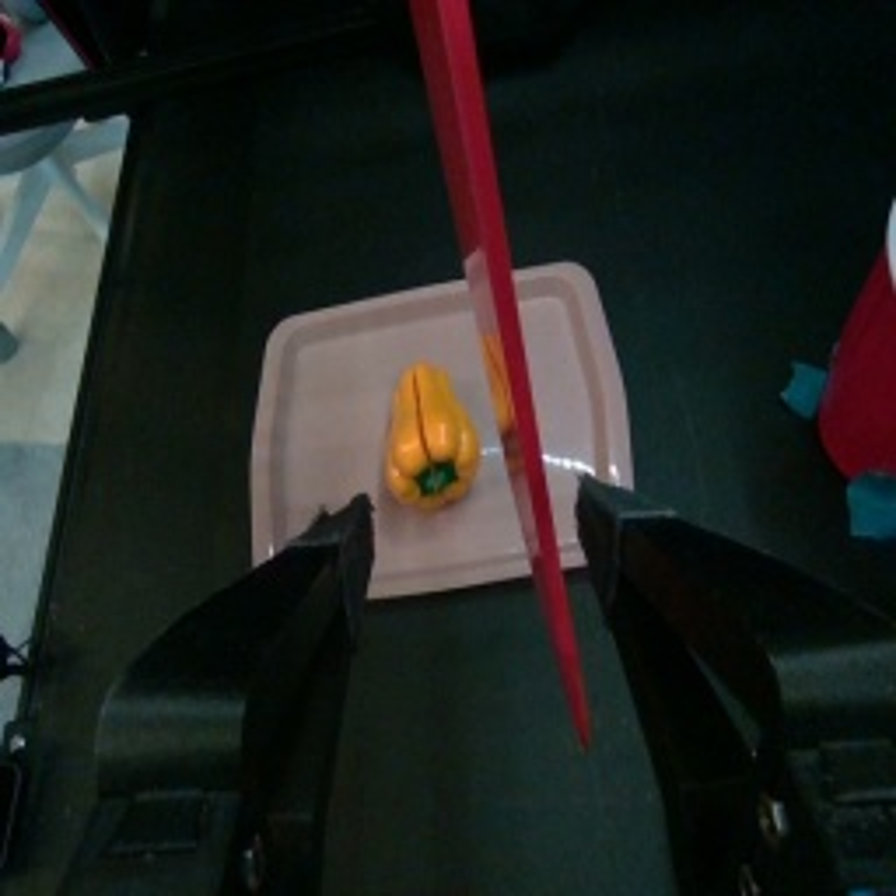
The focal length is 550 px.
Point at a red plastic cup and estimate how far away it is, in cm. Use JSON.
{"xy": [855, 414], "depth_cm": 27.0}
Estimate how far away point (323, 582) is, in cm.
10.3
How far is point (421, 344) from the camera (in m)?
0.365
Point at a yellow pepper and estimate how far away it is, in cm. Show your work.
Location: (435, 442)
Edge pixels: (390, 437), (477, 437)
Span in pixels = 477 - 390 = 87 px
Real span: about 4.8 cm
Distance from the camera = focal length * real span / span in pixels = 550 * 4.8 / 87 = 30.3 cm
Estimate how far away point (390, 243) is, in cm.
40.0
